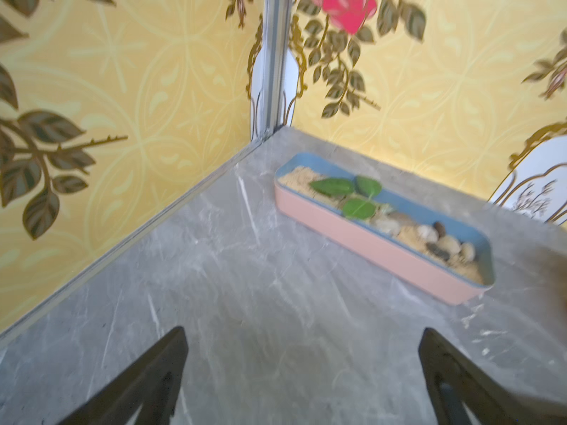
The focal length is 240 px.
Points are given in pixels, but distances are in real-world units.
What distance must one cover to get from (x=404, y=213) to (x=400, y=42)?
0.279 meters

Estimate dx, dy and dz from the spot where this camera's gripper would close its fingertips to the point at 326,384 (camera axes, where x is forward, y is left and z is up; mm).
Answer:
(96, -29, -82)

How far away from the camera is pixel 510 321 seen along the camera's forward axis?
0.244 m

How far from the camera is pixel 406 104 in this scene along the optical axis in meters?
0.419

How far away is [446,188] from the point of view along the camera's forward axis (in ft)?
1.366

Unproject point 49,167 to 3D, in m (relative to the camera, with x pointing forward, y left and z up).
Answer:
(0.223, 0.206, 0.037)

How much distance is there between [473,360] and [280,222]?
0.779 feet

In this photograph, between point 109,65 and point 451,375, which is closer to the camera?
point 451,375

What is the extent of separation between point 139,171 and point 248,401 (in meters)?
0.264

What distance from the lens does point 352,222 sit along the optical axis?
26.0 cm

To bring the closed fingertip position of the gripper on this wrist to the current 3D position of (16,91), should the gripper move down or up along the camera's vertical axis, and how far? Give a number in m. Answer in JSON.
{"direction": "up", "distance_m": 0.132}

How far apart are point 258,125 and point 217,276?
14.48 inches

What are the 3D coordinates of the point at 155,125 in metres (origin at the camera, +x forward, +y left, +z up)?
(0.301, 0.156, 0.101)

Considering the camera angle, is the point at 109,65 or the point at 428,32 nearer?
the point at 109,65

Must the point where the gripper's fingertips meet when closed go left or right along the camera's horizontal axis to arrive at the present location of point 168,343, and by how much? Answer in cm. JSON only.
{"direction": "left", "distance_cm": 4.7}

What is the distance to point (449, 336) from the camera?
0.743ft

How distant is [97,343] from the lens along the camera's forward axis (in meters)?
0.202

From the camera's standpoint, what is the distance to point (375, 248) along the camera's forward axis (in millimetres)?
262

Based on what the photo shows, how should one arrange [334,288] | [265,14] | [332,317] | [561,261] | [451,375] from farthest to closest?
1. [265,14]
2. [561,261]
3. [334,288]
4. [332,317]
5. [451,375]

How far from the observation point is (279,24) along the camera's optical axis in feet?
1.392

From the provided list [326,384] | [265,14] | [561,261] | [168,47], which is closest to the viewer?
[326,384]

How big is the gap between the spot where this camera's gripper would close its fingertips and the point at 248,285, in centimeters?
15.8

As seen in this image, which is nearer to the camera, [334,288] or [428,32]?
[334,288]

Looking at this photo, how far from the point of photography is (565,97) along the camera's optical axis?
0.320 meters

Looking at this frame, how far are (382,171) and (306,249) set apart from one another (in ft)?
0.800

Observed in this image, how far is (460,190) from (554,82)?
19.6 cm

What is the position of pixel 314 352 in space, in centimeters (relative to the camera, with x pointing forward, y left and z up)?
(20.9, -2.8, -11.4)
